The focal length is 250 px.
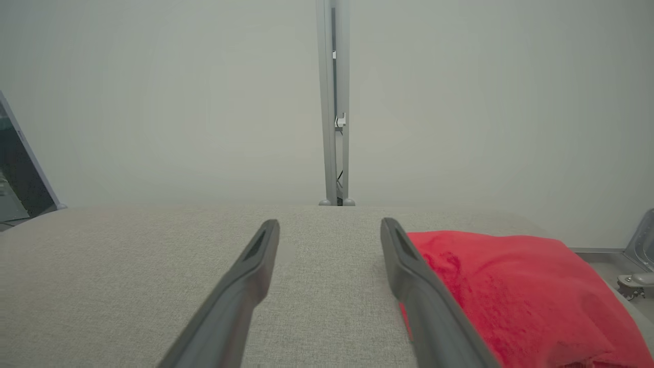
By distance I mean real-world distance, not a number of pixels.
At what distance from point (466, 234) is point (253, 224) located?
1.061 ft

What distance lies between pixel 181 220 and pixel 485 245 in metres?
0.483

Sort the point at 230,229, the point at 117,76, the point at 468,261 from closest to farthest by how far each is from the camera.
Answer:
the point at 468,261, the point at 230,229, the point at 117,76

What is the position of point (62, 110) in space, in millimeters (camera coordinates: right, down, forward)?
(-762, -210, 697)

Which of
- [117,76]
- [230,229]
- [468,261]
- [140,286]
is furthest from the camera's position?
[117,76]

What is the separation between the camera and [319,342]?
0.234 metres

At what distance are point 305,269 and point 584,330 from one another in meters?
0.263

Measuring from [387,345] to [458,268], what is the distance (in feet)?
0.327

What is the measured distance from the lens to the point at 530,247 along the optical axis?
257mm

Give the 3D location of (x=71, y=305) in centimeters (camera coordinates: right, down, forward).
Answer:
(-30.2, 14.7, 28.6)

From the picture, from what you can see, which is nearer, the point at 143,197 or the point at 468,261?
the point at 468,261

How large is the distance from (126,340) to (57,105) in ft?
2.688

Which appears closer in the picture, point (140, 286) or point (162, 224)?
point (140, 286)

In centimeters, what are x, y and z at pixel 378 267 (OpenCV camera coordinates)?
(6.9, 10.7, 32.1)

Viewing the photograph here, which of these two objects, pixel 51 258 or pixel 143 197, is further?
pixel 143 197

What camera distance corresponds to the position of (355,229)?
1.338 ft

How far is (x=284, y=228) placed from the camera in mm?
416

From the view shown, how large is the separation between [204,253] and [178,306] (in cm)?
9.4

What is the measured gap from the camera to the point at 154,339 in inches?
9.55

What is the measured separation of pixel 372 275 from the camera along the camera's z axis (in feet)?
1.010

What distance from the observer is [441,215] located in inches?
17.79

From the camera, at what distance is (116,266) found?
0.349 m

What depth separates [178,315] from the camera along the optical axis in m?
0.267
